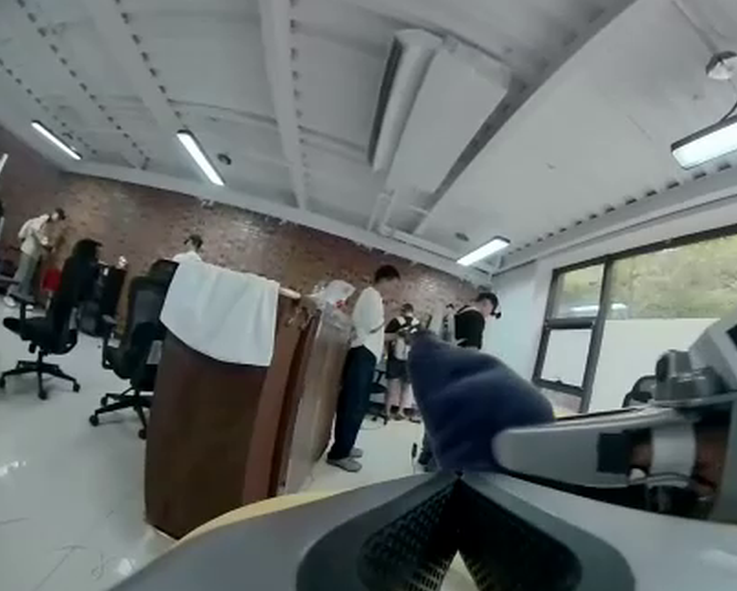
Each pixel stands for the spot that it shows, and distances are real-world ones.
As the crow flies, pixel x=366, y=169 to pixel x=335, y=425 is 278.1 centimetres.
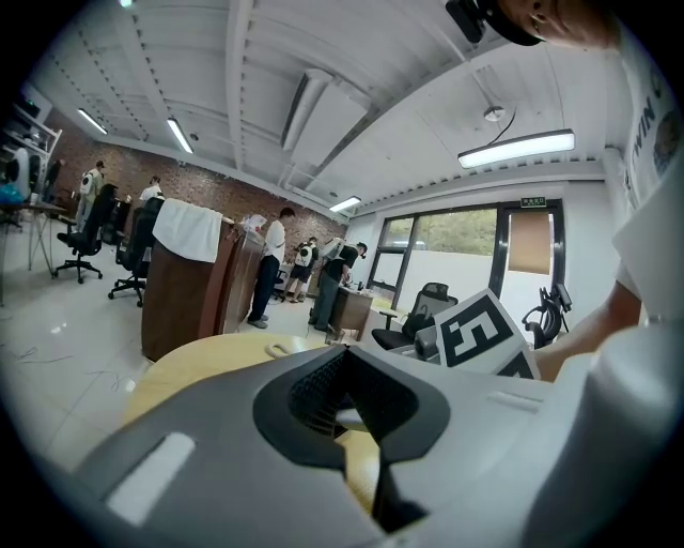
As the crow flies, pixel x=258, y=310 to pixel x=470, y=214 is 346.0 centimetres.
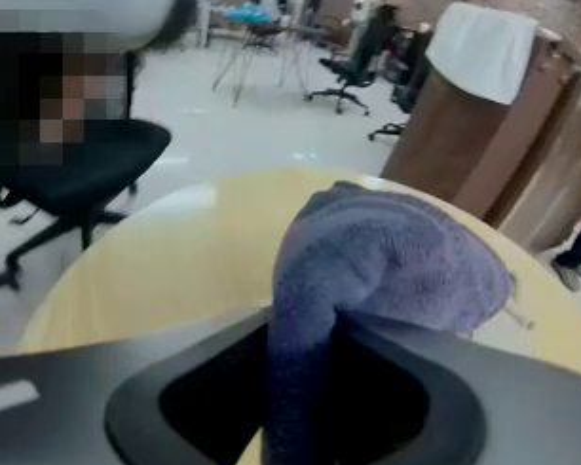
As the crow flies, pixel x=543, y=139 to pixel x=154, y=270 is 106.7 centimetres.
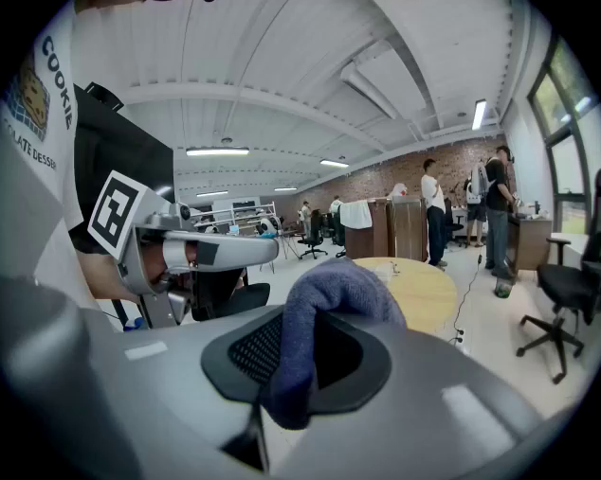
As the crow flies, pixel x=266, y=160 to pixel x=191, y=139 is 217.2 centimetres.
